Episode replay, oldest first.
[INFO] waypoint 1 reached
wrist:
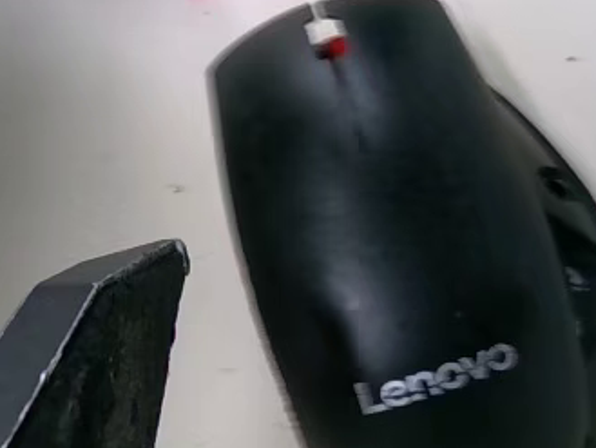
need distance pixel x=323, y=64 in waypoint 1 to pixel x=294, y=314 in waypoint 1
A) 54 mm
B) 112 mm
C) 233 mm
A

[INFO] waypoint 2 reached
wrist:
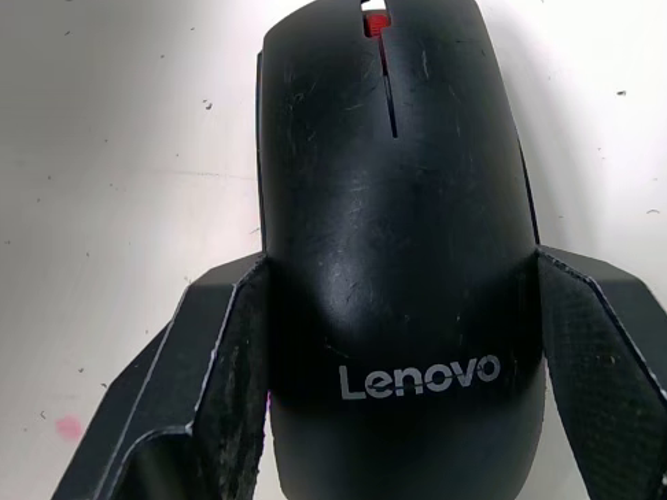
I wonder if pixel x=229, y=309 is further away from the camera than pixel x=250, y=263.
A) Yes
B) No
B

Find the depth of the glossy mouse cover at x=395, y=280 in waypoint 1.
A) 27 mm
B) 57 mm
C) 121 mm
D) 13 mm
C

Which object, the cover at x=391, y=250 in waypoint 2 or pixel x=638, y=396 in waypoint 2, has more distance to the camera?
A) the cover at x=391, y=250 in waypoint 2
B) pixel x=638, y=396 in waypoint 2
A

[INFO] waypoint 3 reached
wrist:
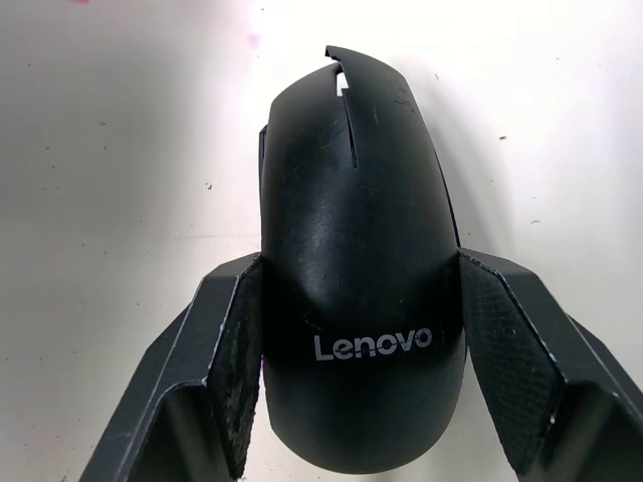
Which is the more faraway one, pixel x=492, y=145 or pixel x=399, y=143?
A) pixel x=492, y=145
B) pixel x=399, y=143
A

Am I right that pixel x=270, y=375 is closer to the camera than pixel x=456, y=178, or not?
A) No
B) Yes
B

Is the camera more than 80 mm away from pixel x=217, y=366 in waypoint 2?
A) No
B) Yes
A

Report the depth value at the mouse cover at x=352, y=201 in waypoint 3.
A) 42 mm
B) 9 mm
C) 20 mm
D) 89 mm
D

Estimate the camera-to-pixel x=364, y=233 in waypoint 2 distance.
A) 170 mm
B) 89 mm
B

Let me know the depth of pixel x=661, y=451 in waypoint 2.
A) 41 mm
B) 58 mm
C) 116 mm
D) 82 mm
B

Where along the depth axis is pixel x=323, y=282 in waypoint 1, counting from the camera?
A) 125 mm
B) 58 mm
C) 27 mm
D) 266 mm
A

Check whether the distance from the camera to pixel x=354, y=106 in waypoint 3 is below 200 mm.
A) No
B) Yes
B

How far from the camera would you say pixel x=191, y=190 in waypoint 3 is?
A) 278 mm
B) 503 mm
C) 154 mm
C

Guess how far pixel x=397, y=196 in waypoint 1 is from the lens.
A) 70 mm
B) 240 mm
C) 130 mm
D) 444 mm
C

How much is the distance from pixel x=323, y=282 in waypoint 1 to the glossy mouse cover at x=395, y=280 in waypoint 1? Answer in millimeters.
13 mm

